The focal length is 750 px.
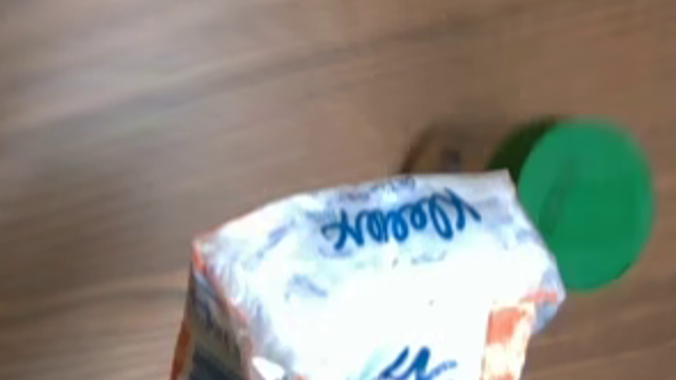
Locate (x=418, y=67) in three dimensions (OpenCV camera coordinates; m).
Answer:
(0.036, -0.055, 0.337)

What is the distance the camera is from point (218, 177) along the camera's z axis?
0.996 ft

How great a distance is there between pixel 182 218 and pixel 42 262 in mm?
56

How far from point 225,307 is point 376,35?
0.252m

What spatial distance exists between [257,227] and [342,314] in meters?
0.016

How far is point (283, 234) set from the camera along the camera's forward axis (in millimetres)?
95

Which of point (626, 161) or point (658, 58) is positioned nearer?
point (626, 161)

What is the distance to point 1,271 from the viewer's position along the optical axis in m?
0.273

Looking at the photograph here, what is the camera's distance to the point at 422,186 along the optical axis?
107 mm

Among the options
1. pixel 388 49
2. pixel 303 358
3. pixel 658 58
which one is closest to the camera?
pixel 303 358

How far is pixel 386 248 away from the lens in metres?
0.097

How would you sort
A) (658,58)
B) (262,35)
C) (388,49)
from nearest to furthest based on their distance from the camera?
(262,35), (388,49), (658,58)

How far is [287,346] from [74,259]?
0.219 metres

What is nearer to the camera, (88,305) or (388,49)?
(88,305)

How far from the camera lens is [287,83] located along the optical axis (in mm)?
313

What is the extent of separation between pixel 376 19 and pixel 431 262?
0.244 meters

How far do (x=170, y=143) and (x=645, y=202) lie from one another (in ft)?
0.603

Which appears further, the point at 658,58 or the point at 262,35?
the point at 658,58

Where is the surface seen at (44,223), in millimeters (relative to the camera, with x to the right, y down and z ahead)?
(-111, 13, 278)

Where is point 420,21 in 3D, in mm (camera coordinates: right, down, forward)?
(37, -76, 336)

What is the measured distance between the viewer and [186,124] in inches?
11.69

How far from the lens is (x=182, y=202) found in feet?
0.978

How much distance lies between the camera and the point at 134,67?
0.942ft
